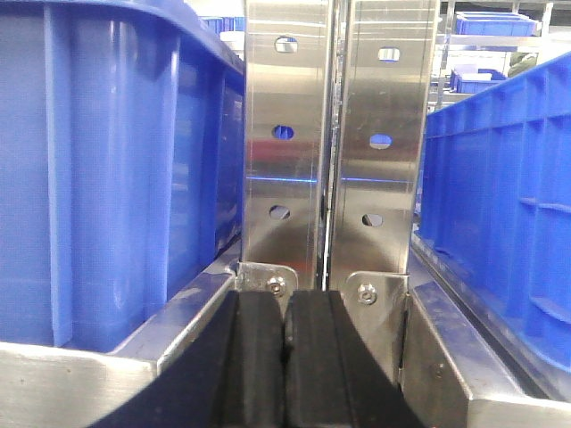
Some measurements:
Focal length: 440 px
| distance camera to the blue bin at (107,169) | 19.5 centimetres |
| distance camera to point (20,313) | 20.7 centimetres |
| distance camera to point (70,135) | 19.3 centimetres |
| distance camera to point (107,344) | 20.8 centimetres |
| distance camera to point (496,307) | 28.2 centimetres |
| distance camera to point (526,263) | 25.7 centimetres |
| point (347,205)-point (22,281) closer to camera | point (22,281) |
